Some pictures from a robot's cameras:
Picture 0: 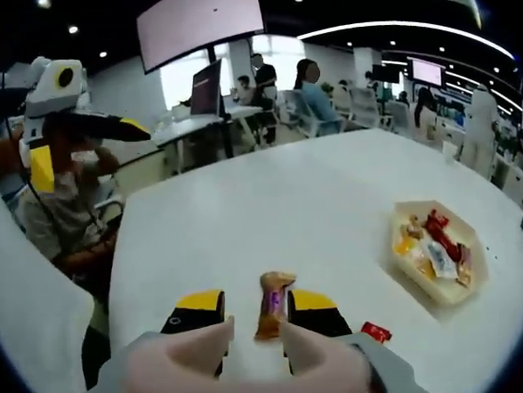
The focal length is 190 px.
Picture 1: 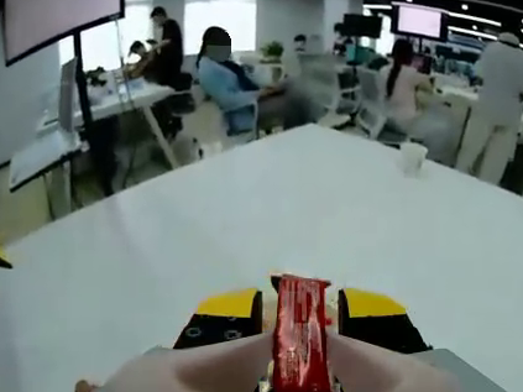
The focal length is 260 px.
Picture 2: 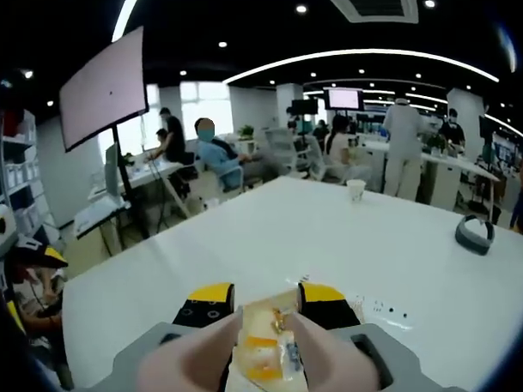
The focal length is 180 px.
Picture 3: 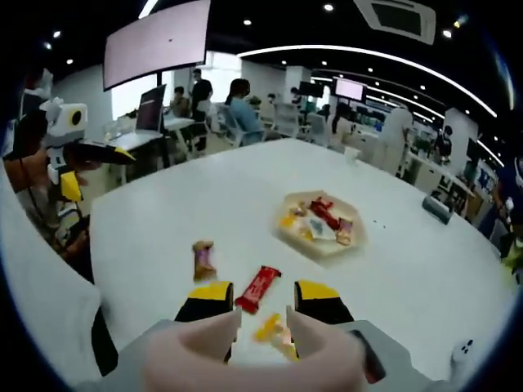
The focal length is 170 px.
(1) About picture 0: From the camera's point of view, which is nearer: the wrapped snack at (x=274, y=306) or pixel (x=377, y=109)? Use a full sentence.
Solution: Between the wrapped snack at (x=274, y=306) and pixel (x=377, y=109), the one that comes first in depth is the wrapped snack at (x=274, y=306).
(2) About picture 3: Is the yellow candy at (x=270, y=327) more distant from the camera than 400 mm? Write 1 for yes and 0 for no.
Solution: 0
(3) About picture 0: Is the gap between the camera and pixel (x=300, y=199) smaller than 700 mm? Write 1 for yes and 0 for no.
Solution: 1
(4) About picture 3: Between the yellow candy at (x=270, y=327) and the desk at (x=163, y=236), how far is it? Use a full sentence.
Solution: A straight line from the desk at (x=163, y=236) to the yellow candy at (x=270, y=327) would be 268 mm long.
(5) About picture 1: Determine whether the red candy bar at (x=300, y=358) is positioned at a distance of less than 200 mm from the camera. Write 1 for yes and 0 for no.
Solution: 1
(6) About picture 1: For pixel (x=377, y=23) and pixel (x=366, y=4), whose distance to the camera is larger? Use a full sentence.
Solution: Between pixel (x=377, y=23) and pixel (x=366, y=4), the object deeper in the scene is pixel (x=366, y=4).
